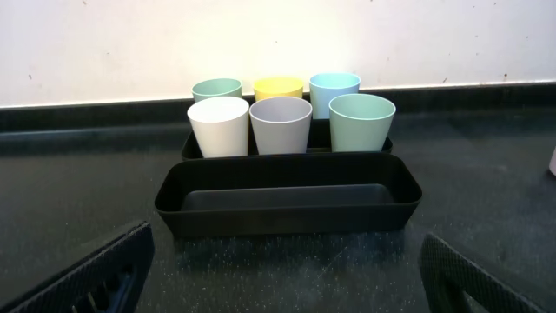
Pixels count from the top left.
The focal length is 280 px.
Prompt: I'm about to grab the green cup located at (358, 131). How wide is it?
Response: 7 cm

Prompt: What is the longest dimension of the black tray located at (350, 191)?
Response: 26 cm

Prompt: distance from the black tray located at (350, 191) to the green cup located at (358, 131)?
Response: 7 cm

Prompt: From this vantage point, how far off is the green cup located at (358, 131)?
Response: 32 cm

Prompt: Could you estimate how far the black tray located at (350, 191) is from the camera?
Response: 33 cm

